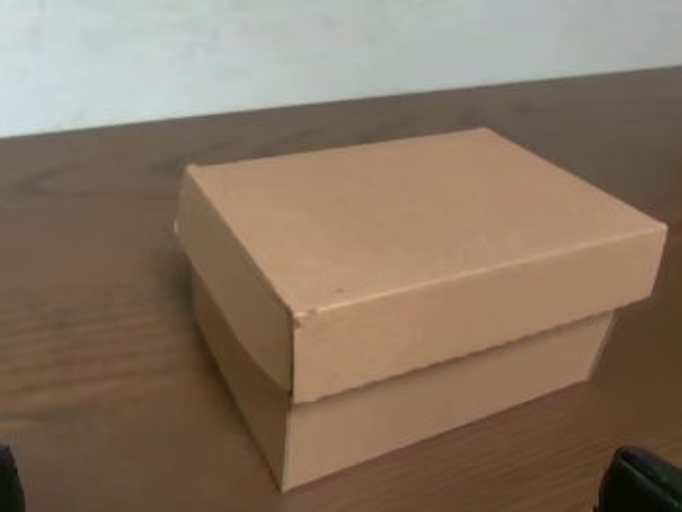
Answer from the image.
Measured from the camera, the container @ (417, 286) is 24.6 cm away.
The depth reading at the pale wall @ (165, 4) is 55.8 cm.
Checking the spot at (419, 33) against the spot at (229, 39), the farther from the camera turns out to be the spot at (419, 33).
